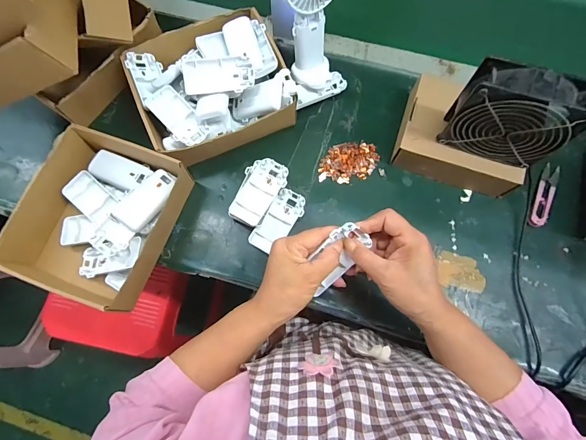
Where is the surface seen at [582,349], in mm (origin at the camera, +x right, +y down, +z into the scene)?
(367, 164, 440)

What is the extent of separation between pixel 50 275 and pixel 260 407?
0.382 m

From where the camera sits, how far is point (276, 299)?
347 millimetres

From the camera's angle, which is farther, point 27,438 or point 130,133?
point 27,438

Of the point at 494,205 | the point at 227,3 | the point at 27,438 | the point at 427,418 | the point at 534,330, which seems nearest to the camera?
the point at 427,418

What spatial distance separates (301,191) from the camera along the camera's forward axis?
1.623ft

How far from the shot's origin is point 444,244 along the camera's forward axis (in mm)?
477

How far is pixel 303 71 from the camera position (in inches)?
20.77

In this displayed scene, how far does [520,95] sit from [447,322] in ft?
0.787

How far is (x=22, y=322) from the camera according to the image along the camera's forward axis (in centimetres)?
128.9

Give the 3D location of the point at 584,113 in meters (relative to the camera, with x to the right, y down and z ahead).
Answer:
(0.284, -0.104, 0.339)

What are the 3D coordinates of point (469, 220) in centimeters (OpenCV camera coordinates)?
(24.9, 0.0, 48.4)

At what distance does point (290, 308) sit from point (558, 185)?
0.436m

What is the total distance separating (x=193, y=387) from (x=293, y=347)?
11.3 centimetres

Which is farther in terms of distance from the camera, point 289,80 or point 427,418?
point 289,80

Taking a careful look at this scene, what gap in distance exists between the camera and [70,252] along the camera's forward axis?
1.527 feet

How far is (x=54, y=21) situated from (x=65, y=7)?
0.037 meters

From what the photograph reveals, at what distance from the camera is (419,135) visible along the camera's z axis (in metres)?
0.465

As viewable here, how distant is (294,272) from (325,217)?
6.33 inches

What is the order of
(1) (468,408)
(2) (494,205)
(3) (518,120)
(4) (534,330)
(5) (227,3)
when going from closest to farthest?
(1) (468,408) → (3) (518,120) → (4) (534,330) → (2) (494,205) → (5) (227,3)

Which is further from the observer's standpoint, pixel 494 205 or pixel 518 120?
pixel 494 205

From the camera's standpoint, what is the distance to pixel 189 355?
1.166 feet

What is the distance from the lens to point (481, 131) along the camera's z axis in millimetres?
411
